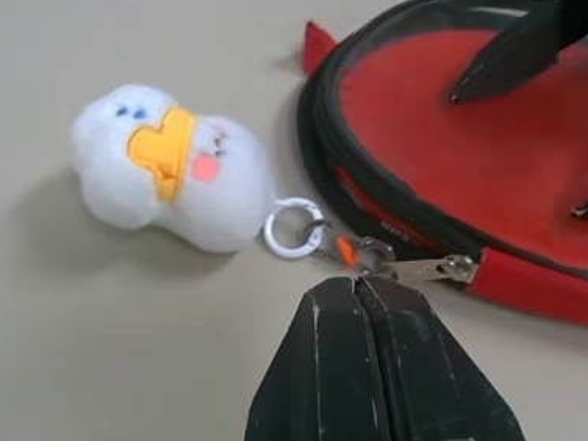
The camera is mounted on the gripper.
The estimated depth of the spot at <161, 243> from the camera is 9.0in.
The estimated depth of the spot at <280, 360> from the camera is 2.9in.
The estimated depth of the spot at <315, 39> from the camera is 11.2in.
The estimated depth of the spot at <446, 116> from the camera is 9.8in.
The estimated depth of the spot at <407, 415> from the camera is 2.5in.
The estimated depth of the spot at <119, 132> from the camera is 7.7in.
